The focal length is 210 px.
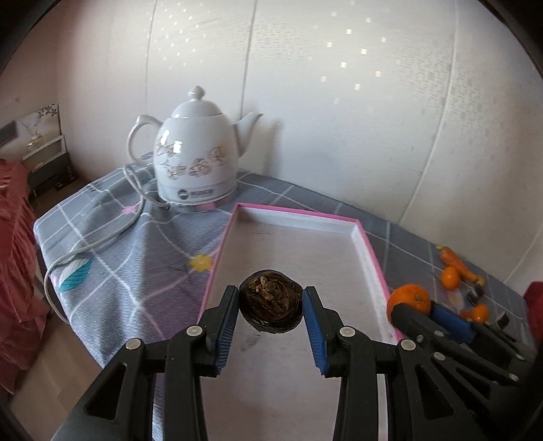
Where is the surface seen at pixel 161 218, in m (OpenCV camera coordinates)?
(-0.170, -0.028, 0.296)

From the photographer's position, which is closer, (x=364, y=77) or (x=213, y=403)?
(x=213, y=403)

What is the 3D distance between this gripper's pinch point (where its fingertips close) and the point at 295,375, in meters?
0.10

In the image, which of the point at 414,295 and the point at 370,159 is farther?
the point at 370,159

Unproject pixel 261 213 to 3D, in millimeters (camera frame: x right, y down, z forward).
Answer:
(-13, -35, 309)

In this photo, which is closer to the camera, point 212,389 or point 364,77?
point 212,389

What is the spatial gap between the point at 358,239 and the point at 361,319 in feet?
0.41

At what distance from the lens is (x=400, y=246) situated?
0.32 m

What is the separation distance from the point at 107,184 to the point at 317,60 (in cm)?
53.0

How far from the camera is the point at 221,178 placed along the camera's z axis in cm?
31.6

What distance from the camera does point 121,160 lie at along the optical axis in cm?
71.7

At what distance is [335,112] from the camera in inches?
12.77

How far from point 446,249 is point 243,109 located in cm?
51.4

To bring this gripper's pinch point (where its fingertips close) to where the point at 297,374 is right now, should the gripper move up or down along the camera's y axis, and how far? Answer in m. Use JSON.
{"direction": "down", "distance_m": 0.089}

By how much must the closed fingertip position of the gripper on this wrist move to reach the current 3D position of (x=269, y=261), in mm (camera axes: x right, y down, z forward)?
(0, -4, 132)

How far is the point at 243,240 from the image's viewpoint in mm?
285

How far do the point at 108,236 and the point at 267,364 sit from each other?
28.1 cm

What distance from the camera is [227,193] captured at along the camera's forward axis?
1.155 feet

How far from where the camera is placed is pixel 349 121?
32.2 cm

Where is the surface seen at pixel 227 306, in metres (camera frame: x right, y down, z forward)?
(-0.021, 0.035, 0.099)

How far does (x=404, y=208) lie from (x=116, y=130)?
106.6cm

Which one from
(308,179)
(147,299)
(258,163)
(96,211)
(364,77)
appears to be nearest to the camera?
(147,299)

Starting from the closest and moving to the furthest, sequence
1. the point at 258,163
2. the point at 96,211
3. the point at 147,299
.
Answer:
the point at 147,299 < the point at 96,211 < the point at 258,163

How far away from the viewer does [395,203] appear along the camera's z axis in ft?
1.19

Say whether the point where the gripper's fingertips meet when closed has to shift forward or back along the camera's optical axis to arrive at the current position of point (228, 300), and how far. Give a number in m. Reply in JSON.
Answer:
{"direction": "back", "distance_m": 0.027}

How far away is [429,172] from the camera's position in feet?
0.97

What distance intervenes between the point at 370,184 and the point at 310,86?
0.23m
